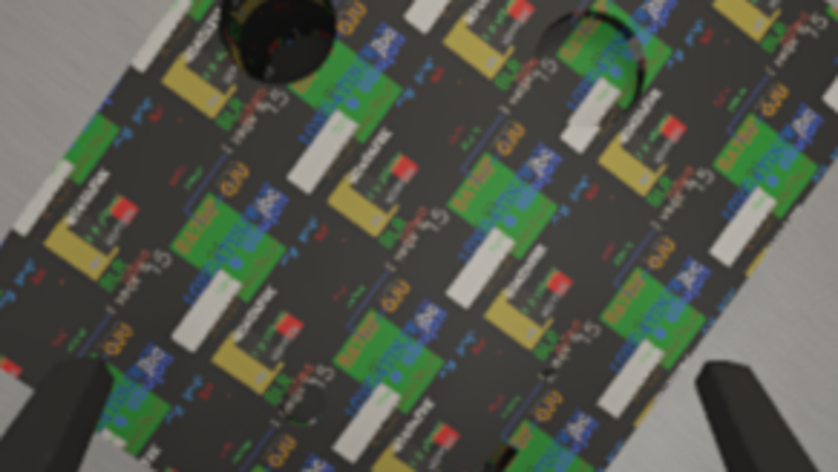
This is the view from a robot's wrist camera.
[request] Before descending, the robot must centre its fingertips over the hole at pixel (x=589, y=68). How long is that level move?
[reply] Around 8cm
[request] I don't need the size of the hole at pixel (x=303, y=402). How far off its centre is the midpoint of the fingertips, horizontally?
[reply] Around 3cm
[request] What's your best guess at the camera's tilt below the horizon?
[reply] Around 88 degrees
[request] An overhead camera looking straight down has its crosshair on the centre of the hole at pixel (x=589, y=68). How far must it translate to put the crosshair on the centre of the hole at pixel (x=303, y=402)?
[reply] Around 12cm
